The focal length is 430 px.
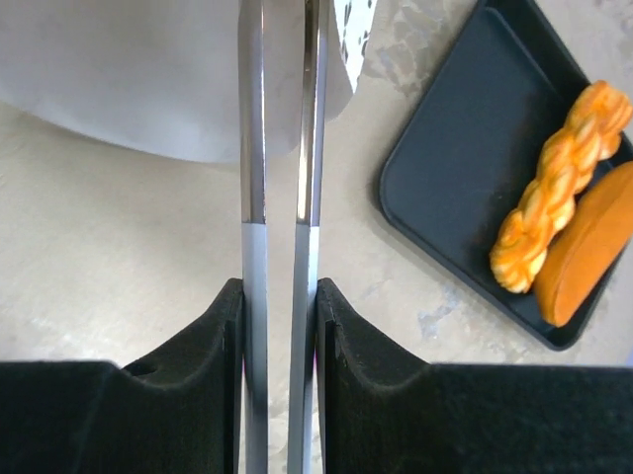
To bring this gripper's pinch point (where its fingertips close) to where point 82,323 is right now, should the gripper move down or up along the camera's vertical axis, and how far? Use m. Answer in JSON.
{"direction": "down", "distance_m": 0.040}

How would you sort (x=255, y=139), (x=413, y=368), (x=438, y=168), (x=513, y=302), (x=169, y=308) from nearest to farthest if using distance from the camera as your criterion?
(x=413, y=368)
(x=255, y=139)
(x=169, y=308)
(x=438, y=168)
(x=513, y=302)

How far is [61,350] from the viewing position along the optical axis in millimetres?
266

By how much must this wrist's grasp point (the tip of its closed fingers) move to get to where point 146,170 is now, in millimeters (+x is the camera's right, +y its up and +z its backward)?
(-101, 62, -129)

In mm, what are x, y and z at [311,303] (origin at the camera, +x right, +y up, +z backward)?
(-2, -20, -130)

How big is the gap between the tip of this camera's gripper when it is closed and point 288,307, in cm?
19.9

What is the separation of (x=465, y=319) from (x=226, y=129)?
0.305 metres

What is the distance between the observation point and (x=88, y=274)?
0.883ft

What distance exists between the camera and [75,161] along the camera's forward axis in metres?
0.256

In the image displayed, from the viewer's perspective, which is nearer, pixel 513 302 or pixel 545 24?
pixel 545 24

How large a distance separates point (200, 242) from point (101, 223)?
67mm

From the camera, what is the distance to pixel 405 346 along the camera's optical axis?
412 mm

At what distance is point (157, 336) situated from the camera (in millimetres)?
298

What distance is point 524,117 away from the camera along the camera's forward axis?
441 mm

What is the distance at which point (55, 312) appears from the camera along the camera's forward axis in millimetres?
263

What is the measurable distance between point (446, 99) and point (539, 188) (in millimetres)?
133

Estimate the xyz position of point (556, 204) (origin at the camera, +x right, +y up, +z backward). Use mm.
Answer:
(233, 31, -432)

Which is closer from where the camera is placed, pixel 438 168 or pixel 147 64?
pixel 147 64

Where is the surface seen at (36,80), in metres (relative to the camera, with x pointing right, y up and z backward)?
(-0.166, 0.093, -0.240)

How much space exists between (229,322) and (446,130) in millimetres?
345

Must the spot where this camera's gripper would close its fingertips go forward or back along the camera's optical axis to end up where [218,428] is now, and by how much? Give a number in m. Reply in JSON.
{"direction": "back", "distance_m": 0.072}

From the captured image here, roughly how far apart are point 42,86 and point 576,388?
0.295 meters

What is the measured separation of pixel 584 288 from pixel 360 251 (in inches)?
9.92

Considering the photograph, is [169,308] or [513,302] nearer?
[169,308]

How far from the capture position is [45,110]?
0.801 feet

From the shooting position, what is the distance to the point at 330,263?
1.176 ft

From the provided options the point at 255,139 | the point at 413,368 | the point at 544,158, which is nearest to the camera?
the point at 413,368
